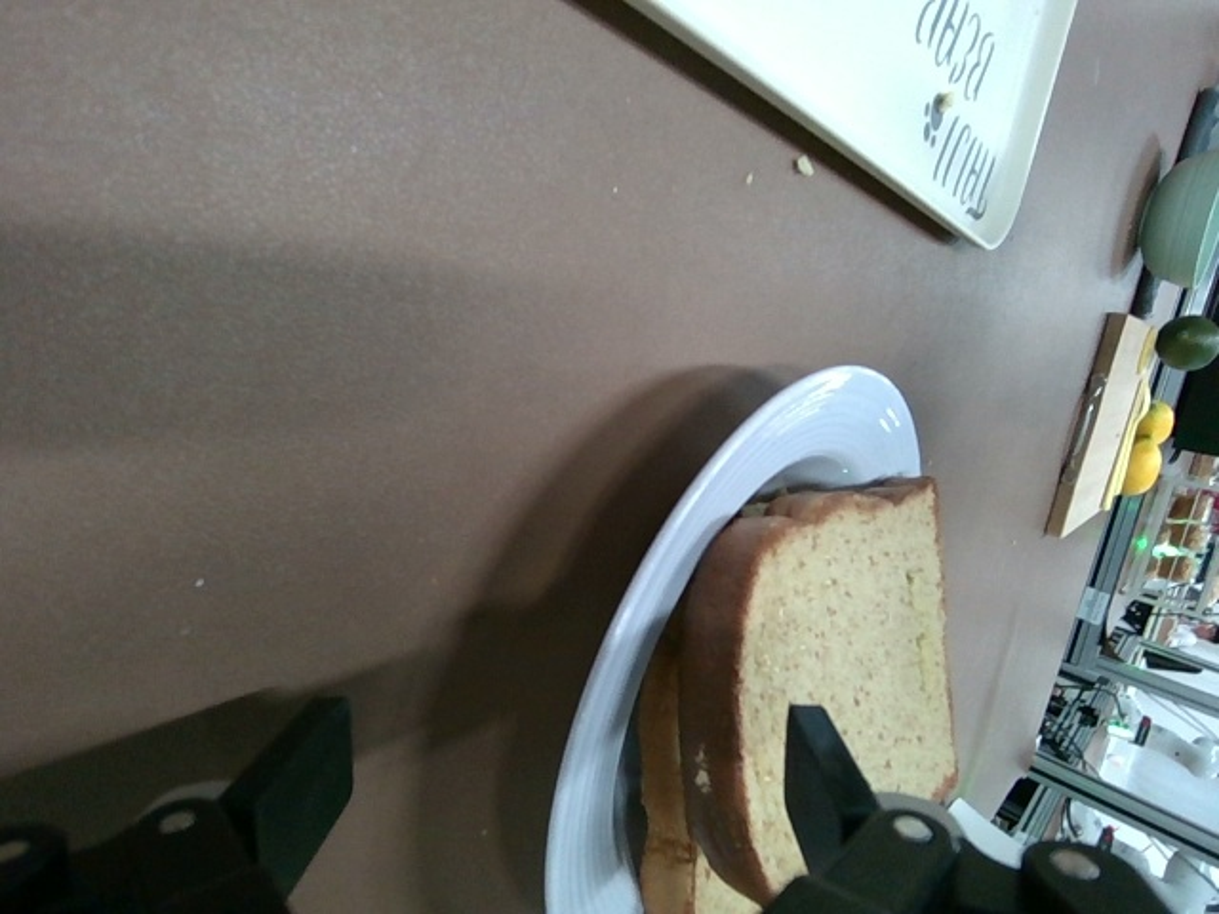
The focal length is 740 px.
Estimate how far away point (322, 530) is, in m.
0.14
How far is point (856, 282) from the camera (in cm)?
29.2
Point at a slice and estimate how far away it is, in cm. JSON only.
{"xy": [814, 608], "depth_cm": 21.1}
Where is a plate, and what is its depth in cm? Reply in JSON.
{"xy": [840, 427], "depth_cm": 23.7}
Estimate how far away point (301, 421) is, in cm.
13.5
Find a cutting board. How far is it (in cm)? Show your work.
Location: (1115, 391)
Edge pixels: (1076, 527), (1138, 318)
Apparent size = √((1138 − 1076)² + (527 − 318)²) = 218 px
True size ≈ 23.5 cm
Depth = focal length × true size / apparent size = 740 × 23.5 / 218 = 79.8 cm
